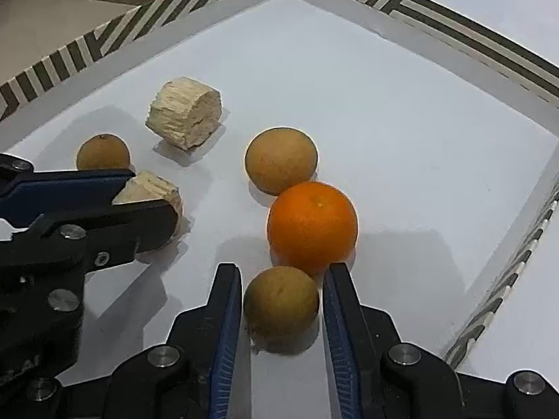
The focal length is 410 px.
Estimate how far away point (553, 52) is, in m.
0.233
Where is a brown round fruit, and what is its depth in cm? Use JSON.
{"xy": [280, 156], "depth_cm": 15.4}
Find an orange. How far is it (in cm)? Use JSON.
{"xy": [310, 219], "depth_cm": 13.1}
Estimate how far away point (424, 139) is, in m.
0.184
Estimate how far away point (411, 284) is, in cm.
14.1
